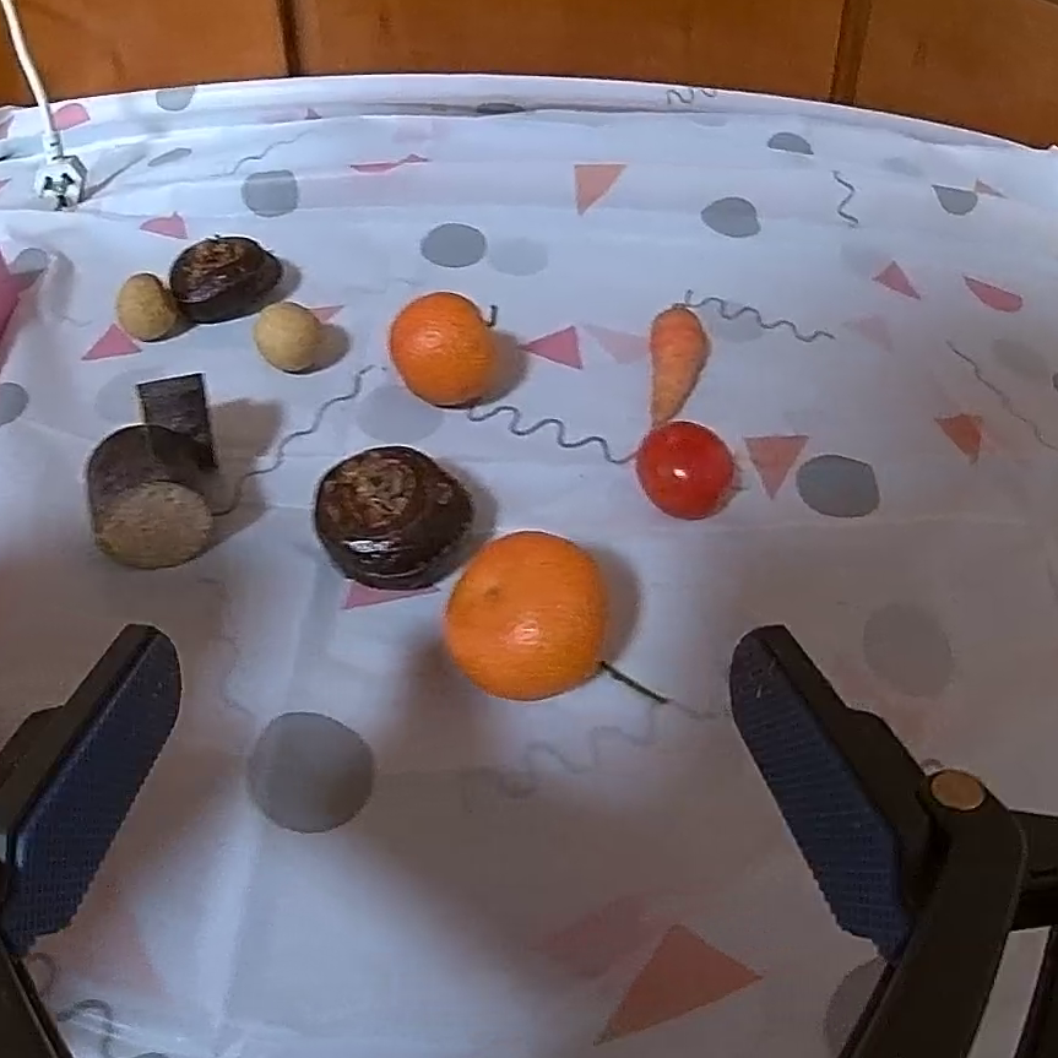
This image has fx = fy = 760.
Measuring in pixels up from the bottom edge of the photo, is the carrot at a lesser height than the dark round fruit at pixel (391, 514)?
no
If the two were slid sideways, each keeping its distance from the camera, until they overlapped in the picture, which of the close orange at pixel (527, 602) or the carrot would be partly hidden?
the carrot
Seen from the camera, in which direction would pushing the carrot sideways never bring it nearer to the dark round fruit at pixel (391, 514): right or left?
right
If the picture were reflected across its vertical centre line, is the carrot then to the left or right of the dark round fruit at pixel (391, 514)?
left
